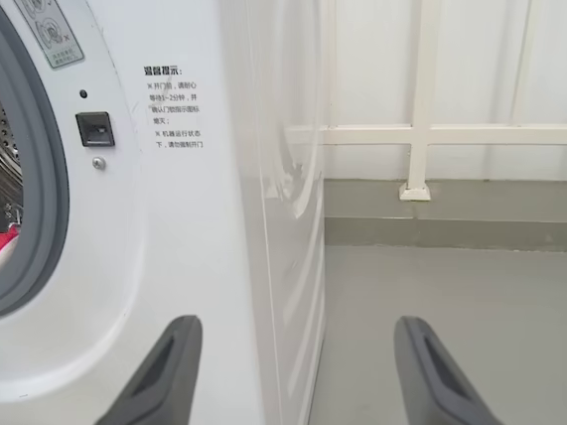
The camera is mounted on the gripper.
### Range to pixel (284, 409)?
44.5 centimeters, roughly.

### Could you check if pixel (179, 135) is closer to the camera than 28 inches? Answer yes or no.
yes

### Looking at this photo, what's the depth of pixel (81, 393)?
It's 40.1 centimeters away.

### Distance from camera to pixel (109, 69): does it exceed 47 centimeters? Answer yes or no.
no

